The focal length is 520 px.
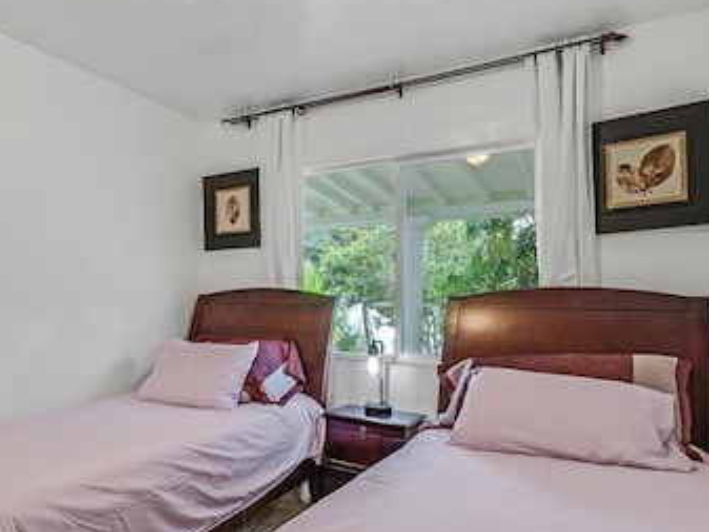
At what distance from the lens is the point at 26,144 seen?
2576 mm

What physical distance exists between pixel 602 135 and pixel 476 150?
61 cm

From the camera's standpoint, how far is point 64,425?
82.6 inches

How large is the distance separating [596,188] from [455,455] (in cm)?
159

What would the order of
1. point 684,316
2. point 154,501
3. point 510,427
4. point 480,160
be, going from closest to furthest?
point 154,501 → point 510,427 → point 684,316 → point 480,160

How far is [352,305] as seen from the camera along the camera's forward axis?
3.45 m

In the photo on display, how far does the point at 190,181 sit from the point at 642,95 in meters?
2.72

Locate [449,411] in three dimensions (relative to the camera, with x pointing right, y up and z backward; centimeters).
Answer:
(40, -67, -243)

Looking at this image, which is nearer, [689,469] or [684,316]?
[689,469]

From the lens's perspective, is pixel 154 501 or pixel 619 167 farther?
pixel 619 167

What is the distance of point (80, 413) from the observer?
235 cm

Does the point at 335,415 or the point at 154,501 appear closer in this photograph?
the point at 154,501

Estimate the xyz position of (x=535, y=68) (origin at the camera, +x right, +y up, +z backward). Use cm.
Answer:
(87, 98, -300)

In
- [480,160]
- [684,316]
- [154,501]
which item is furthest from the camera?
[480,160]

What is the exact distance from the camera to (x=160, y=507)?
1.71 metres

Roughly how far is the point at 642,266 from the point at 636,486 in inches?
53.1

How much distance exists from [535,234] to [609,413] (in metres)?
1.24

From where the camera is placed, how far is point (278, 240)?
342 cm

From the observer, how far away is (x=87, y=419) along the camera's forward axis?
2.22 m

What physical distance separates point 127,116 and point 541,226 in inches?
99.1

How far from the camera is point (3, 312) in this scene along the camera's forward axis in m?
2.37

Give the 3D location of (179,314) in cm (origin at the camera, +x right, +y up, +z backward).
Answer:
(-128, -36, -358)

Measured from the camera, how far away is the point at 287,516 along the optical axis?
269 cm
